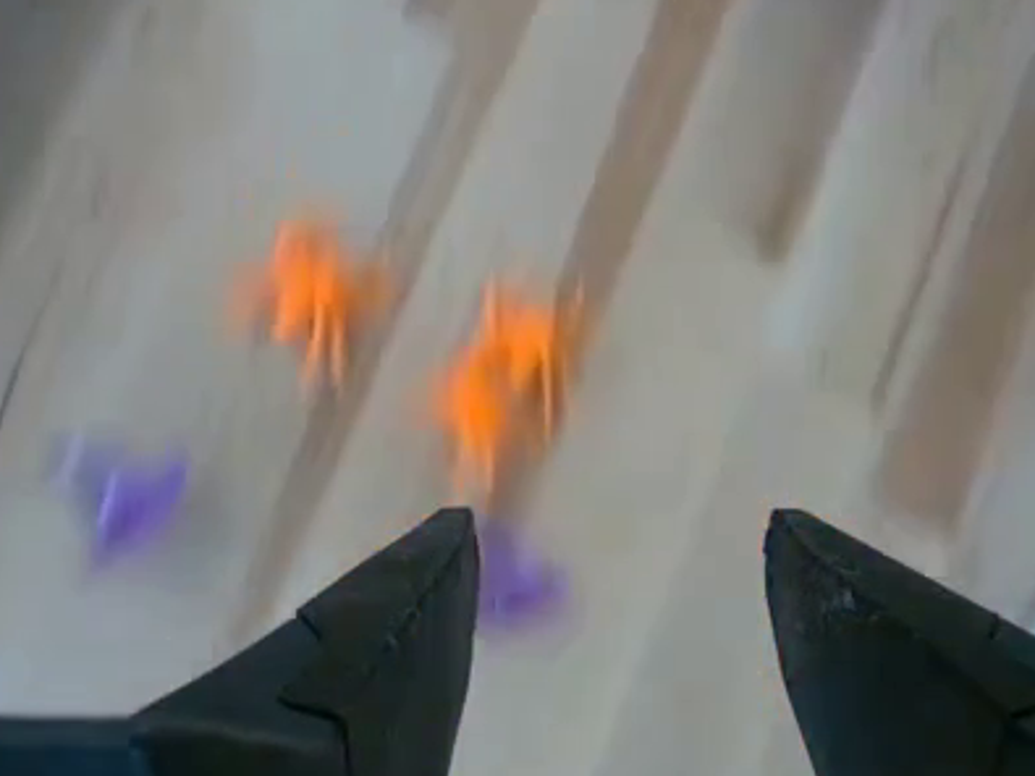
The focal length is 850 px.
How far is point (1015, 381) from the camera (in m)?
0.259
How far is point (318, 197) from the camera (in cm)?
17.0
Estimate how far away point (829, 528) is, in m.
0.098
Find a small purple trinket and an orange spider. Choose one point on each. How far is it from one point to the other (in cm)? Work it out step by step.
Small purple trinket: at (132, 491), depth ≈ 15.9 cm
Orange spider: at (305, 292), depth ≈ 16.9 cm
Difference in the image plane ≈ 4.9 cm
Depth difference = 16.9 − 15.9 = 1.0 cm
Distance = √(difference in the image plane² + depth difference²) = √(4.9² + 1.0²) = 5.0 cm
